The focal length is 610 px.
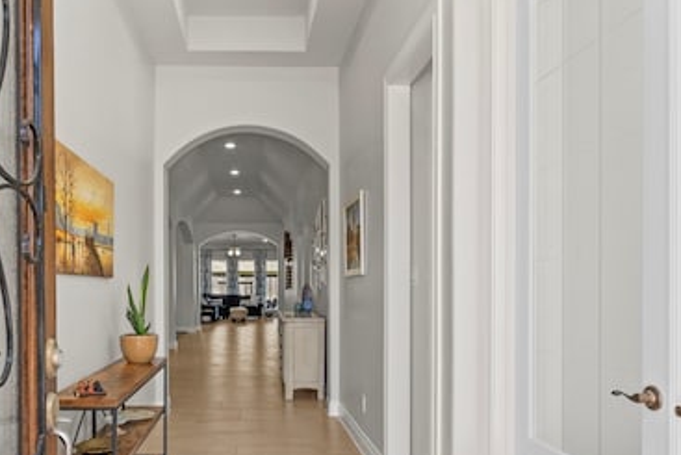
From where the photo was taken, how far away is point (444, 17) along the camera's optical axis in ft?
9.00

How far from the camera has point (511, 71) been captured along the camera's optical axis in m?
2.45

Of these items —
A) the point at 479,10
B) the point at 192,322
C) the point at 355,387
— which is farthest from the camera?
the point at 192,322

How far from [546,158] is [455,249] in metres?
0.50

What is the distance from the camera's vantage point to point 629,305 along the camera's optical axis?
177 cm

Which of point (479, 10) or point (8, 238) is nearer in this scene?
point (8, 238)

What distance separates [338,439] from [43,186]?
382 cm

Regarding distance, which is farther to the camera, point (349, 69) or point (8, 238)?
point (349, 69)

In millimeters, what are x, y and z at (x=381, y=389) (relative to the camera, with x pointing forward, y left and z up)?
(3816, -248, -1011)

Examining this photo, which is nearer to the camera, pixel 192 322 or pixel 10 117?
pixel 10 117

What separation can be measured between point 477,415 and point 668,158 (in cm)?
126

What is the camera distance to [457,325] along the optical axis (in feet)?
8.18

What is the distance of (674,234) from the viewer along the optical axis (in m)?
1.57

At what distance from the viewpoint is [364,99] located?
4.48m

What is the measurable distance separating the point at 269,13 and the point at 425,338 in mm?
2884

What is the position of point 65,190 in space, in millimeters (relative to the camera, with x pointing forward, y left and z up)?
(2818, 1307, 178)

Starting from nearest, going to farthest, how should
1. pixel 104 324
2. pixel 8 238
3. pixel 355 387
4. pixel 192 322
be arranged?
pixel 8 238, pixel 104 324, pixel 355 387, pixel 192 322

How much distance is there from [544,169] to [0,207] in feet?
5.81

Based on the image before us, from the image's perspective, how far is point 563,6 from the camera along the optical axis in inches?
86.0

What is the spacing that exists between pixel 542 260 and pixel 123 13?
333 cm

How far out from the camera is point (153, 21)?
176 inches

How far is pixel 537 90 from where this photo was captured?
2312 millimetres

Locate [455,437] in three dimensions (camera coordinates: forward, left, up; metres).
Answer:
(2.45, -0.45, -0.84)
